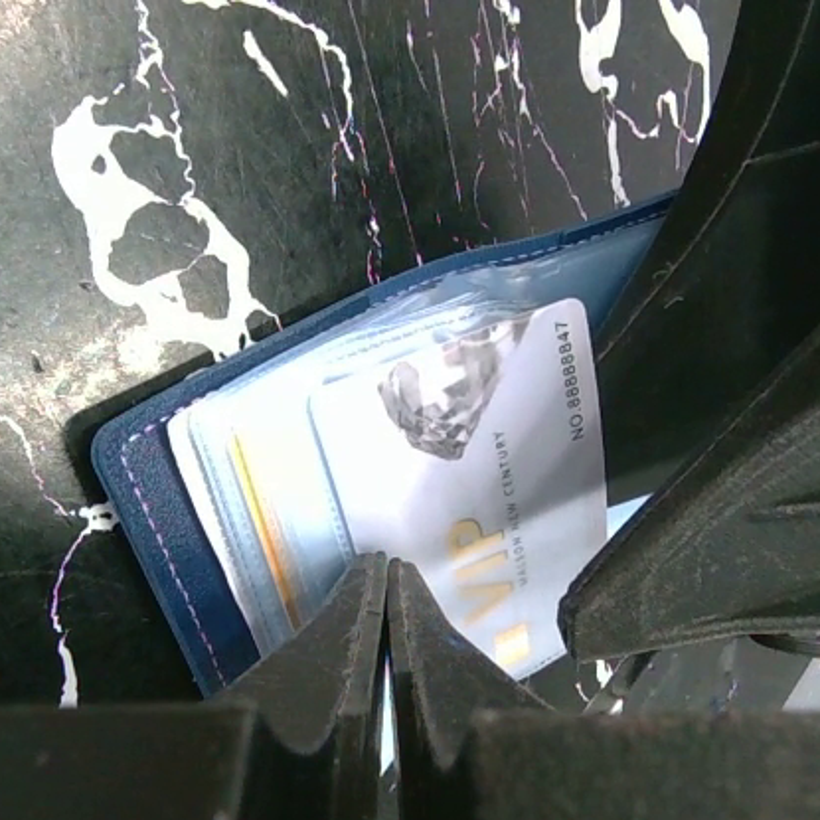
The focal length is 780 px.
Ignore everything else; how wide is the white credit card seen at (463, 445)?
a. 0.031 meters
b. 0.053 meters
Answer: b
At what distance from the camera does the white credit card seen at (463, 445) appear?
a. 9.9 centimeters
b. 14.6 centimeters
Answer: b
